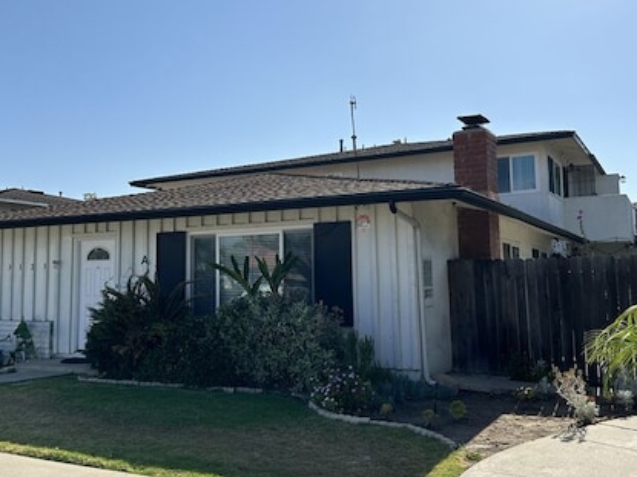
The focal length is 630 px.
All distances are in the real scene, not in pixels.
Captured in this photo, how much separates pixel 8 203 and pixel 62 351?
52.1 feet

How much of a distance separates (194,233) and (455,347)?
16.1ft

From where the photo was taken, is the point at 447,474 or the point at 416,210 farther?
the point at 416,210

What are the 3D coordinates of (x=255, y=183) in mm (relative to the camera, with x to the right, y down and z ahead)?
(-1281, -1120, 12718)

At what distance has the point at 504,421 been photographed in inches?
302

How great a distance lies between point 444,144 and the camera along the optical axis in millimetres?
20510

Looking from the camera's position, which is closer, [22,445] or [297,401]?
[22,445]

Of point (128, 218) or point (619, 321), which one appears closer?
point (619, 321)

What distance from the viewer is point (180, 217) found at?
1059 centimetres

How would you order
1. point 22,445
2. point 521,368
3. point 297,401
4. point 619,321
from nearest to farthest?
point 619,321
point 22,445
point 297,401
point 521,368

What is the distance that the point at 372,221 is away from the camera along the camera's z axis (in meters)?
9.74

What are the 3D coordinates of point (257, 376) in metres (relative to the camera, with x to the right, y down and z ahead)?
(-0.89, 1.98, 9.14)

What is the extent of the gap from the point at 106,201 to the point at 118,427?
7.48 meters

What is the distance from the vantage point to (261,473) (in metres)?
5.39

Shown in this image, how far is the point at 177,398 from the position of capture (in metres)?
8.63

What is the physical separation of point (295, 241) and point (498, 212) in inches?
138

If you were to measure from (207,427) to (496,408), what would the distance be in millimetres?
3759

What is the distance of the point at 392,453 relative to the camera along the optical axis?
6.02m

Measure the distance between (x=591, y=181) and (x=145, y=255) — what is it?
824 inches

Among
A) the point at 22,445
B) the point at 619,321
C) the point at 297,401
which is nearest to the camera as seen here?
the point at 619,321

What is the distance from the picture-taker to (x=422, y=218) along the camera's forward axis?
10.0 meters

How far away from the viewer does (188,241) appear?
36.2 ft

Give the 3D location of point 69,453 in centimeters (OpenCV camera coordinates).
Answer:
(-235, 203, 593)
